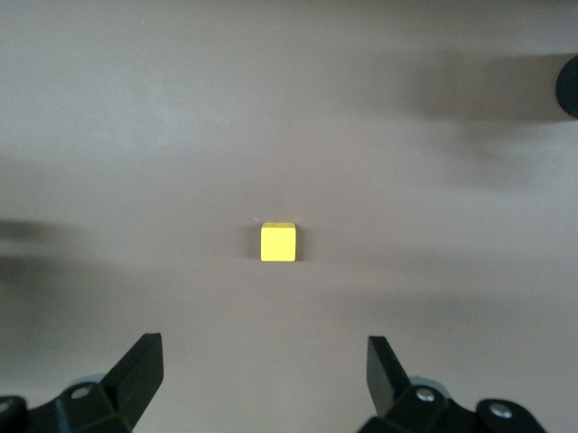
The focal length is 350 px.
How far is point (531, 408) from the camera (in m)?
0.587
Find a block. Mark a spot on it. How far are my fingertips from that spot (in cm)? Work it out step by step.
Where the fingertips would meet: at (268, 345), depth ≈ 16.4 cm
Block: at (279, 242), depth ≈ 50.4 cm
Ahead = object depth − fingertip depth = 50.4 − 16.4 = 34.0 cm
Right of the fingertips ≈ -0.6 cm
Down from the fingertips ≈ -2.5 cm
Total distance = √(ahead² + right² + down²) = √(34.0² + (-0.6)² + (-2.5)²) = 34.1 cm
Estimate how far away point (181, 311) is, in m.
0.577
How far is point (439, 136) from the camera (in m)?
0.526
